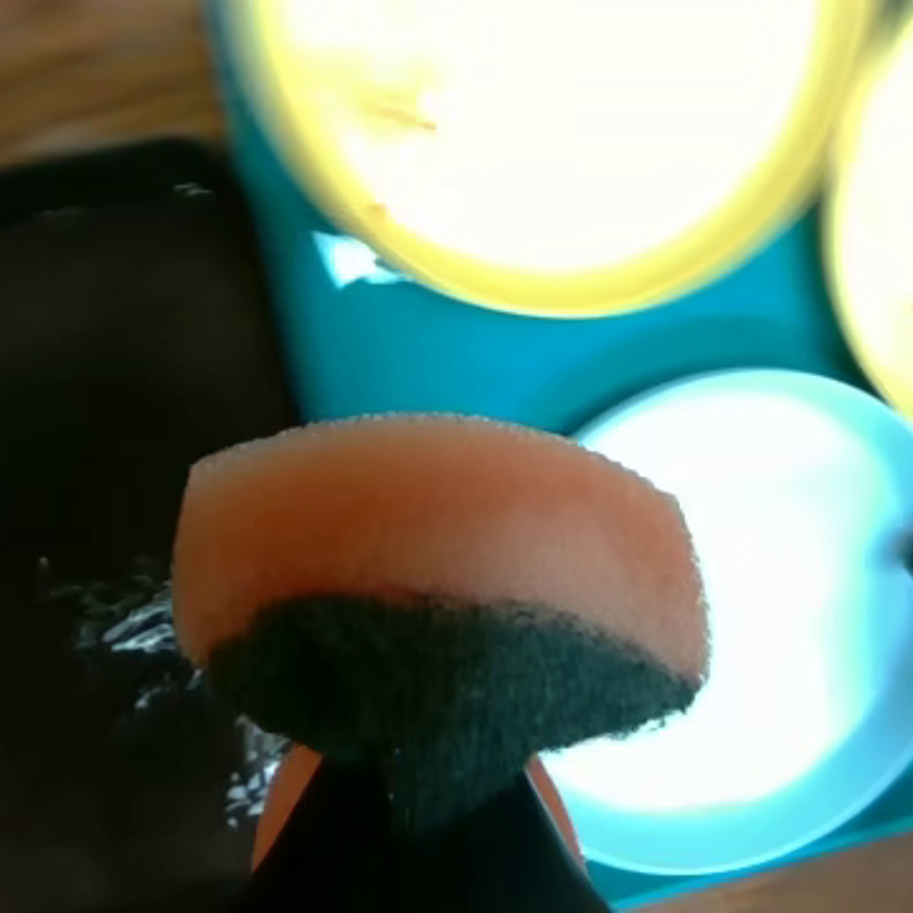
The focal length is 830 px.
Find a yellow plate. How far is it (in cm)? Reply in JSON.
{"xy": [564, 148], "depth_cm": 25.8}
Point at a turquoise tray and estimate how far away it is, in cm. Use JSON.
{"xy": [401, 351], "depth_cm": 26.5}
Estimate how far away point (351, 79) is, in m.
0.24
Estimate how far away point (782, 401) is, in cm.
28.6
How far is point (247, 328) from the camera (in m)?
0.26
